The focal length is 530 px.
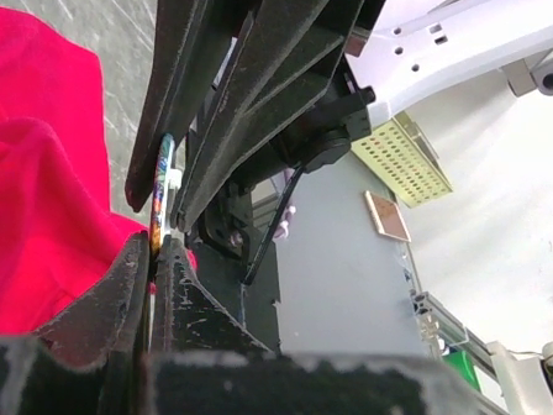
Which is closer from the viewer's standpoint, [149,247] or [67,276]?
[149,247]

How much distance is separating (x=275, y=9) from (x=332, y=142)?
300 millimetres

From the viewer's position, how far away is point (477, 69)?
1.408 feet

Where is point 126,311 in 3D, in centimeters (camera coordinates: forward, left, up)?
(8.8, 2.5, -1.8)

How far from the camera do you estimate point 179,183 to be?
15.0 cm

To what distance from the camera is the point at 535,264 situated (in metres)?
1.914

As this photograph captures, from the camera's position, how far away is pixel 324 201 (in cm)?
71.4

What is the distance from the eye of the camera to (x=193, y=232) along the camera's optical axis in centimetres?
43.3

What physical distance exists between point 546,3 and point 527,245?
152.0 centimetres

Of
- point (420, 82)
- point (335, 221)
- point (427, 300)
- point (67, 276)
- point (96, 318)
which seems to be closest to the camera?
point (96, 318)

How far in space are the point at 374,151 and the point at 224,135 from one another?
0.801m

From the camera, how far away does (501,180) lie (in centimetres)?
145.6

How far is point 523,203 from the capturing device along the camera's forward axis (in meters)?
1.567

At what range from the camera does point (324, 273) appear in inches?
24.44

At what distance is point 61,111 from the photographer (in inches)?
13.69

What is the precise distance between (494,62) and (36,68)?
335mm

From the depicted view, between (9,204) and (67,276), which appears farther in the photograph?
(67,276)

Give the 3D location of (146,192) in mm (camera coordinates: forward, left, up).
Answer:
(157, 39, 5)

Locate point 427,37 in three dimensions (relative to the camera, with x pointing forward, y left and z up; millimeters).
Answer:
(419, -111, 128)

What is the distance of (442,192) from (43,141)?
953mm

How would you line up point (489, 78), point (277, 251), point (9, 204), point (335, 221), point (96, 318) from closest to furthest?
point (96, 318)
point (9, 204)
point (277, 251)
point (335, 221)
point (489, 78)

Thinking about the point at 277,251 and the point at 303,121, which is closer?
the point at 303,121

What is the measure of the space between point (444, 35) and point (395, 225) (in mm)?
555
